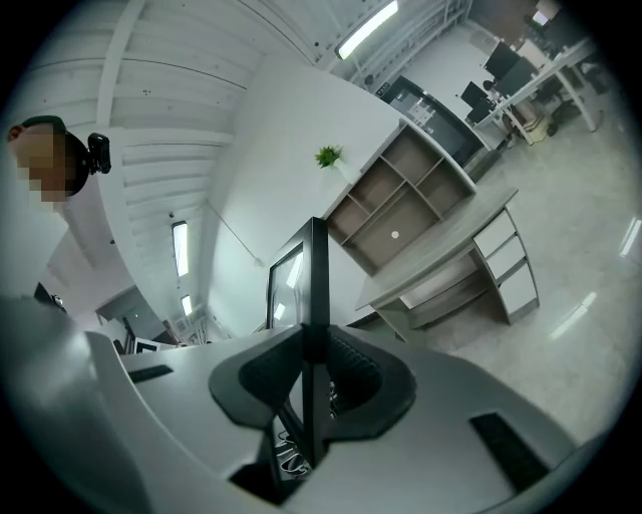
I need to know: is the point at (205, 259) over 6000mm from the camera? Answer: No.
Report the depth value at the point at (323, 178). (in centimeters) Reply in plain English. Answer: The camera sees the point at (323, 178) at a depth of 111.0cm.
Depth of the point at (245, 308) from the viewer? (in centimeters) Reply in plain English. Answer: From the lens, the point at (245, 308) is about 259.9cm away.
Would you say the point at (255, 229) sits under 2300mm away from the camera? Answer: Yes.
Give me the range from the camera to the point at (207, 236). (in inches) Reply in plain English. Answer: The distance between the lens and the point at (207, 236) is 91.0in.
